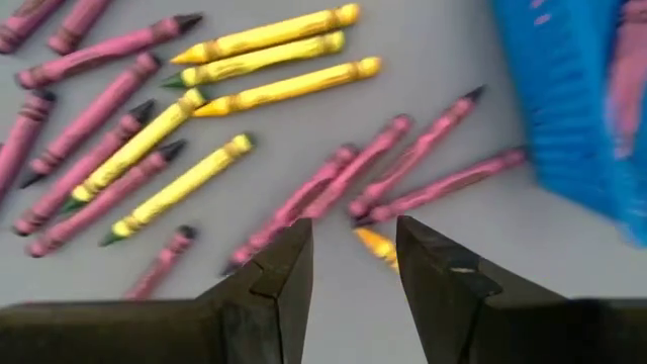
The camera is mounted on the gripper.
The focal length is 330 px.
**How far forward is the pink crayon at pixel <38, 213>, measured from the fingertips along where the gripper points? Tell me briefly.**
Close to 4.8 cm.

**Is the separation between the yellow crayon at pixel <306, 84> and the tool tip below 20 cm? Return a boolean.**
True

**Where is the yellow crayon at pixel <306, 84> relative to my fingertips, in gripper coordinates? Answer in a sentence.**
It's 1.8 cm left, 4.3 cm up and 6.9 cm forward in the gripper's frame.

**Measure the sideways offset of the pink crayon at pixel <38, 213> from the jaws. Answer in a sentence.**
It comes to 14.9 cm left.

